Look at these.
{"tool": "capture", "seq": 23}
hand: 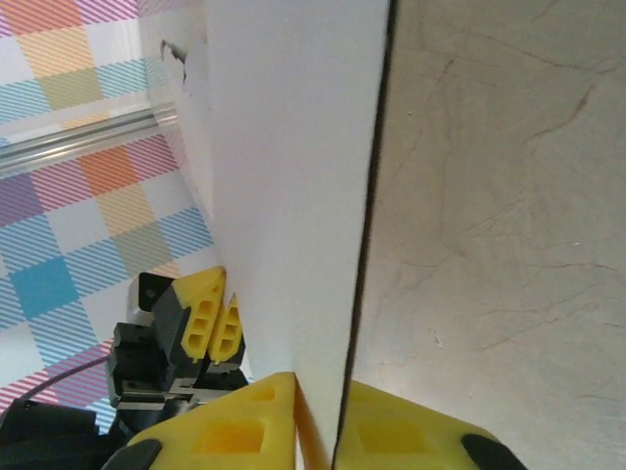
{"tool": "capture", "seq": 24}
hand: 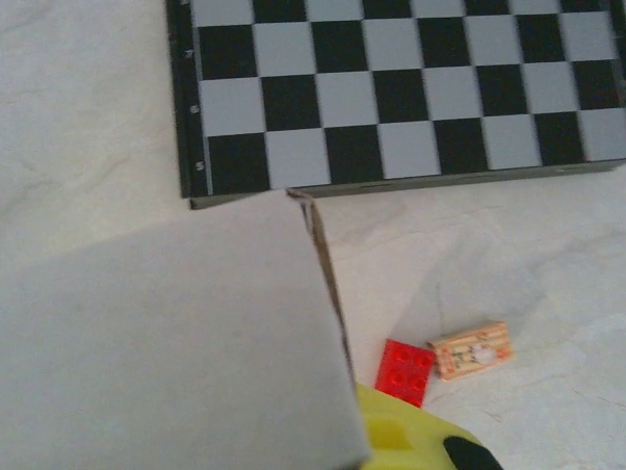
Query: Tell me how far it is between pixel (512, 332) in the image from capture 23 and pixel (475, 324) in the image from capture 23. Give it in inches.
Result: Around 0.9 inches.
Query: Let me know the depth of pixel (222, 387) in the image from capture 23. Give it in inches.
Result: I'd estimate 11.6 inches.
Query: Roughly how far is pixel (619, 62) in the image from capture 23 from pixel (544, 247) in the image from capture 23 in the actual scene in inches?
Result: Somewhere around 2.7 inches.
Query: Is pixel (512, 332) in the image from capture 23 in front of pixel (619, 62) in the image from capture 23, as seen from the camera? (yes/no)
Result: No.
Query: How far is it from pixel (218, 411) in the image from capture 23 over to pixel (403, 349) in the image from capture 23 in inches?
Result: Close to 9.5 inches.
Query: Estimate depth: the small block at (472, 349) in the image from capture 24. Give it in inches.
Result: Looks like 12.0 inches.
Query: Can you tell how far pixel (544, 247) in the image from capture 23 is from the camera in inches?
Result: Pixel (544, 247) in the image from capture 23 sits about 6.4 inches away.
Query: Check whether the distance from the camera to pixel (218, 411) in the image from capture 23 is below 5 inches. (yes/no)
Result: Yes.
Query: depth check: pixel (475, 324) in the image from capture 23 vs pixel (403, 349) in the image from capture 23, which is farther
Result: Pixel (403, 349) in the image from capture 23, by depth.
